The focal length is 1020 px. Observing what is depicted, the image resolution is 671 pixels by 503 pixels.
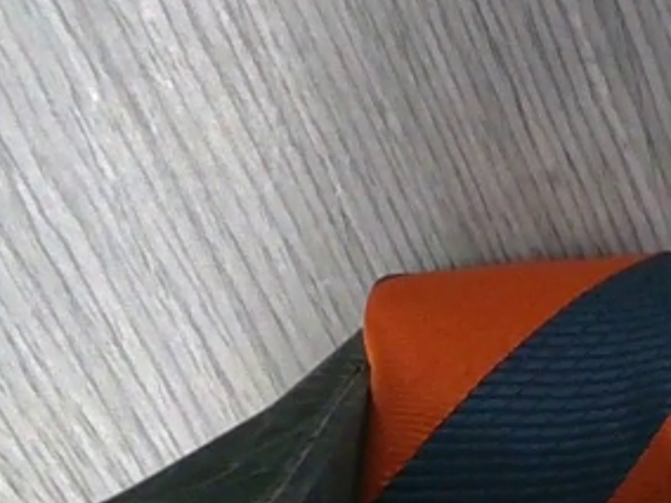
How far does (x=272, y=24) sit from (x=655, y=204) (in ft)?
0.193

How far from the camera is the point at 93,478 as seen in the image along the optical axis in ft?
0.550

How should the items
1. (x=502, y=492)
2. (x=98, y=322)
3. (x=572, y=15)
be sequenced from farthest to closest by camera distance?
(x=98, y=322), (x=572, y=15), (x=502, y=492)

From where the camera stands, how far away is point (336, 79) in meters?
0.143

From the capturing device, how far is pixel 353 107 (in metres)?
0.144

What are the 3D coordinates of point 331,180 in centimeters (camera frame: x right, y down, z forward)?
(0.0, -1.0, 14.8)

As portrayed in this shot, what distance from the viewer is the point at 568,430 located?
0.111 metres

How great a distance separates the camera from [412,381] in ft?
0.392

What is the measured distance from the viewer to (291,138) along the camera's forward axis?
14.6cm

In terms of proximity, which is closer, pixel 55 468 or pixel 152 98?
pixel 152 98

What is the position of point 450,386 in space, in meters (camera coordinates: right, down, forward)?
(0.013, 0.015, 0.117)

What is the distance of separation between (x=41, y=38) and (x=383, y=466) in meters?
0.075

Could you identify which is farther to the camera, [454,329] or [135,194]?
[135,194]

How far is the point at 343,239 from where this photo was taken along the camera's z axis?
150 mm

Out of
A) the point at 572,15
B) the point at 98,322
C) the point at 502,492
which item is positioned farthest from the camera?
the point at 98,322

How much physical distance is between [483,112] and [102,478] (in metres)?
0.082

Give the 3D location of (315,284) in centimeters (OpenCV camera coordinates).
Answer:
(-0.2, 0.5, 15.3)

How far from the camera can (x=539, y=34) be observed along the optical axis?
0.137 metres

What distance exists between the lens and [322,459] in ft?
0.327

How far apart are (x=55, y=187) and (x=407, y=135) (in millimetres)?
50

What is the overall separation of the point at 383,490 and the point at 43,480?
0.239ft

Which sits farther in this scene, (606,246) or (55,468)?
(55,468)

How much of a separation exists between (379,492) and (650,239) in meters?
0.056
